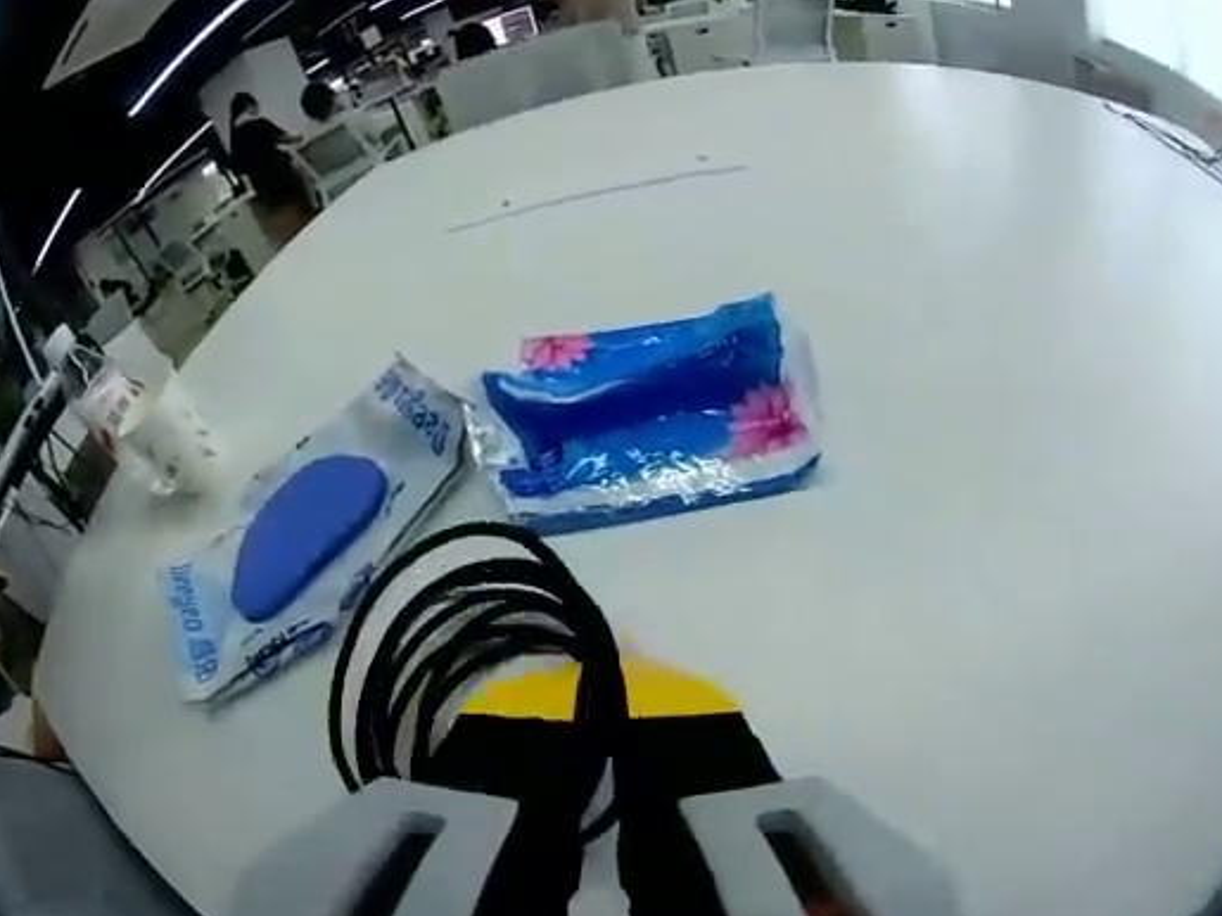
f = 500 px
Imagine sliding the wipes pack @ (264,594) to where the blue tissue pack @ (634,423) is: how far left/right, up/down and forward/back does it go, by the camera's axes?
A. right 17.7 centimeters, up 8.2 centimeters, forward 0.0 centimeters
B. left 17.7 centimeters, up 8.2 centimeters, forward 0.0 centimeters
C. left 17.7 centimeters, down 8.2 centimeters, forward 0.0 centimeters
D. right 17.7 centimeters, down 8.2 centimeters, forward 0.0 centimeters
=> A.
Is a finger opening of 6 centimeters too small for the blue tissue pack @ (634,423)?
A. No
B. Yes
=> B.
